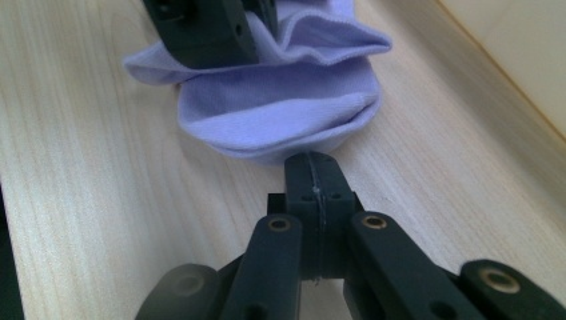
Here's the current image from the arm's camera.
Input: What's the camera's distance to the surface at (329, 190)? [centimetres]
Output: 7.6 centimetres.
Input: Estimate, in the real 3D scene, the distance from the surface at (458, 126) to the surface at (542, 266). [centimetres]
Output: 5.9 centimetres.
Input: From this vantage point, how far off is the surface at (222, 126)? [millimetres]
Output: 90 millimetres.
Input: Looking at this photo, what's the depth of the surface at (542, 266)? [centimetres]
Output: 10.4 centimetres.
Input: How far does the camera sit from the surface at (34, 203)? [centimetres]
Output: 11.7 centimetres.
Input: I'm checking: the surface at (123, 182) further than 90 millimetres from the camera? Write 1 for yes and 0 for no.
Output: 1
